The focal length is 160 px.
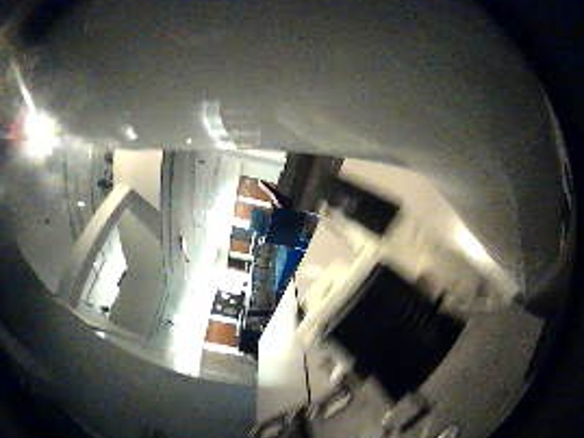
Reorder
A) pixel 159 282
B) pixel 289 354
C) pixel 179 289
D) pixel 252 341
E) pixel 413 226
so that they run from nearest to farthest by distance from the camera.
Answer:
pixel 413 226 < pixel 289 354 < pixel 252 341 < pixel 159 282 < pixel 179 289

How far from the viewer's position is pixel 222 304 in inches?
209.13

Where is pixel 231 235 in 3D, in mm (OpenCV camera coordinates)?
(-2393, 643, 6187)

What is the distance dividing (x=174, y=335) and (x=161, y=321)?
0.60 m

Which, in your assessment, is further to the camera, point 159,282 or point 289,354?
point 159,282

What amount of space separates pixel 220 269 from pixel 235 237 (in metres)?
1.51

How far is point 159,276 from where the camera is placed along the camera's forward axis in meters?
3.38

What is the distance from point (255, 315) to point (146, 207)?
3486mm

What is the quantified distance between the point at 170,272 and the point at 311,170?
15.716ft

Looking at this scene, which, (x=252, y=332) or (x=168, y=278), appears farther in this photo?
(x=168, y=278)

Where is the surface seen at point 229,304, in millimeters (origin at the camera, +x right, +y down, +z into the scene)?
(-2293, 3205, 5367)

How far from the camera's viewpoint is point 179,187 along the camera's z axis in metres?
3.69

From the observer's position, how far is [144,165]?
264.3 centimetres

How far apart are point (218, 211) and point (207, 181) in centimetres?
125.1

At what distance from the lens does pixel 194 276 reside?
5.50 meters

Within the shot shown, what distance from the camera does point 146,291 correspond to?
10.494 feet

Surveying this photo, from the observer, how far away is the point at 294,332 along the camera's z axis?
55.8cm

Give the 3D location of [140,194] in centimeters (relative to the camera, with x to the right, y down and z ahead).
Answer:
(-354.7, -62.6, 287.2)

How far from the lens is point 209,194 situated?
5622mm

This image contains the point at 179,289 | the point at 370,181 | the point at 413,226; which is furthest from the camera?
the point at 179,289

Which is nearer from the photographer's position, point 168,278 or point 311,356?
point 311,356

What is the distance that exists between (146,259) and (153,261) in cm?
21.7

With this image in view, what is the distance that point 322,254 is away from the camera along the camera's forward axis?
535 mm
